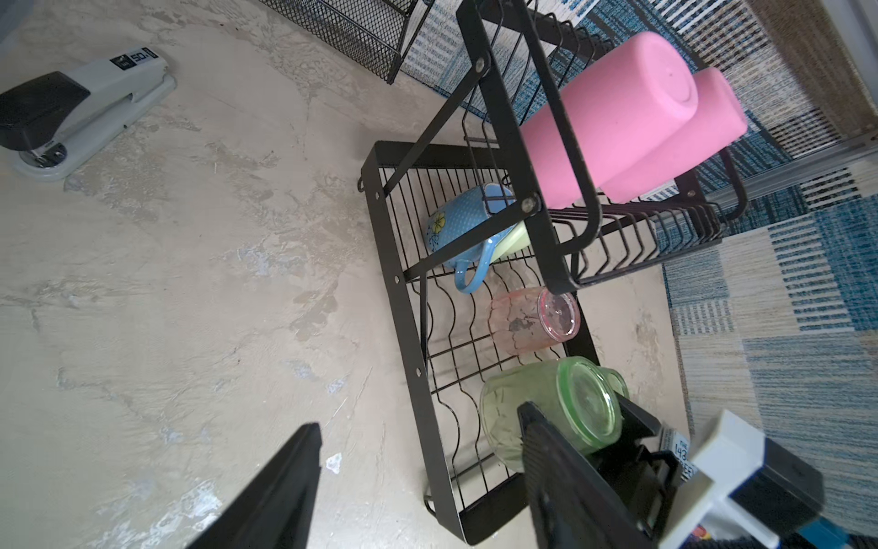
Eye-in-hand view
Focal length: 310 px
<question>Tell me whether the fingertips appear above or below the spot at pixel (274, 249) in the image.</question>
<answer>In the image, the fingertips are below the spot at pixel (274, 249).</answer>
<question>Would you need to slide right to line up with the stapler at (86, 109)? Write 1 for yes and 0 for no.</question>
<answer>0</answer>
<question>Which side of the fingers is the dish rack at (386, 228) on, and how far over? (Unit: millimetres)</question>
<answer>The TCP must translate sideways to align with the dish rack at (386, 228), by 44 millimetres left.</answer>
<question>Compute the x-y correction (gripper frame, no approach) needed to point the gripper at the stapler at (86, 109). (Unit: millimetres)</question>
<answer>The alignment correction needed for the stapler at (86, 109) in the gripper's frame is 288 millimetres left and 83 millimetres up.</answer>
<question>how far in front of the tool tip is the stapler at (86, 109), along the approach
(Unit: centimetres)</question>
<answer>In the gripper's forward direction, the gap from the tips to the stapler at (86, 109) measures 22.8 centimetres.</answer>
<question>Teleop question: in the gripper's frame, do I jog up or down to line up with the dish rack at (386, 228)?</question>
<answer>In the gripper frame, pointing straight at the dish rack at (386, 228) requires the gripper to move down.</answer>
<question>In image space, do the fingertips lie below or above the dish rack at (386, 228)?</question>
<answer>In the image, the fingertips are below the dish rack at (386, 228).</answer>
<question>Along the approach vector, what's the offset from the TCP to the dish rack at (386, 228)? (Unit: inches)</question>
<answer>Ignoring sideways offset, the dish rack at (386, 228) is ahead of the fingertips along the tool axis by 10.8 inches.</answer>
